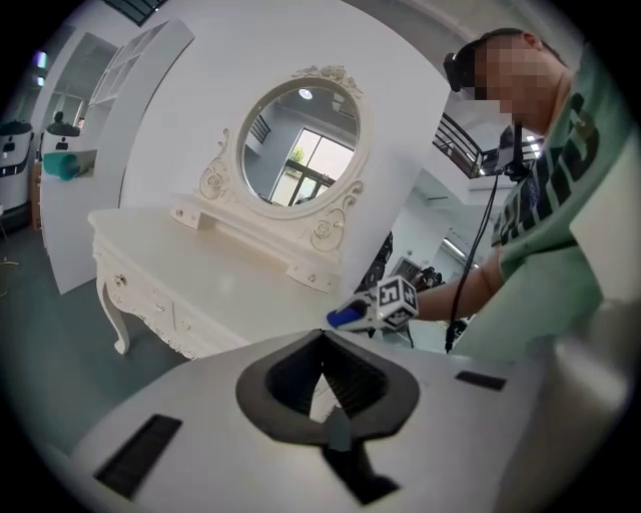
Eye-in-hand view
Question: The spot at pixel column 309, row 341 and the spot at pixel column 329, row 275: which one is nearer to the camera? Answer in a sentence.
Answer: The spot at pixel column 309, row 341 is nearer.

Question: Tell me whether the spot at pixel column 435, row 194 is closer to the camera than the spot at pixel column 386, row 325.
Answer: No.

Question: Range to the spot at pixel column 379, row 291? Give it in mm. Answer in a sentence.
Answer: It's 325 mm away.

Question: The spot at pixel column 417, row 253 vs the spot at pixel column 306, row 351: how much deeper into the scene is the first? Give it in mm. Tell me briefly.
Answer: About 3358 mm.

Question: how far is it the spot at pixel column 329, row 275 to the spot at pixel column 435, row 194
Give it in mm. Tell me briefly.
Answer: Best guess: 3344 mm.

